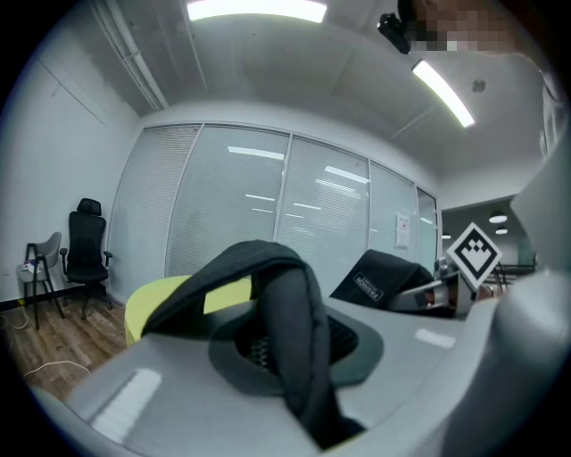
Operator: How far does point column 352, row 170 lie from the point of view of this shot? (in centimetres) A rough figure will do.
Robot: 159 cm
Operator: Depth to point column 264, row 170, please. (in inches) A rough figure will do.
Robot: 55 in
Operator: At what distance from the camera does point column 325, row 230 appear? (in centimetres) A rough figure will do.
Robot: 143 cm
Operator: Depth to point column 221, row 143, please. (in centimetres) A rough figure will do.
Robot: 133 cm
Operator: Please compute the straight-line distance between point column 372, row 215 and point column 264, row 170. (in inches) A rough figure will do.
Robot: 56 in
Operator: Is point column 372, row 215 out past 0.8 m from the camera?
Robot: yes
